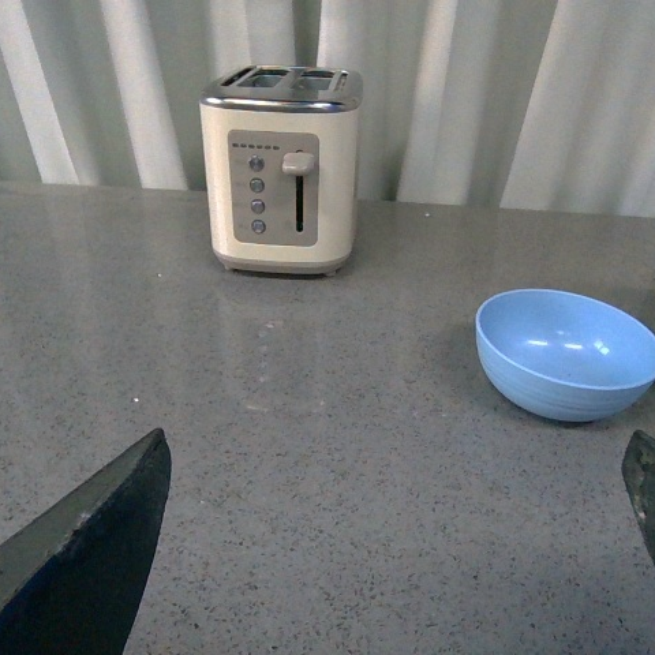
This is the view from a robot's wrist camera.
Q1. My fingers vs the blue bowl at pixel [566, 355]: how far apart, left to right?
A. left: 18 cm
B. right: 18 cm
A1. B.

Q2. Determine the axial distance between the fingertips and the blue bowl.
A. 6 cm
B. 10 cm
C. 30 cm
D. 18 cm
A2. C.

